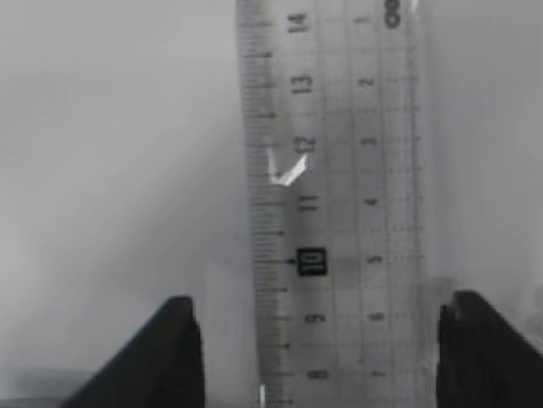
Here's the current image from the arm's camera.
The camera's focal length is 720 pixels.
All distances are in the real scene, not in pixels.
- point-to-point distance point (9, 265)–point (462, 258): 8.4 cm.
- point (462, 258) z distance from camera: 12.6 cm.
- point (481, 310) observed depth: 10.7 cm.
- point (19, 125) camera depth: 13.3 cm.
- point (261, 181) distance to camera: 12.5 cm.
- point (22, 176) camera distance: 13.5 cm.
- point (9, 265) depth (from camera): 14.1 cm.
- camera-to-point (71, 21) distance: 12.6 cm.
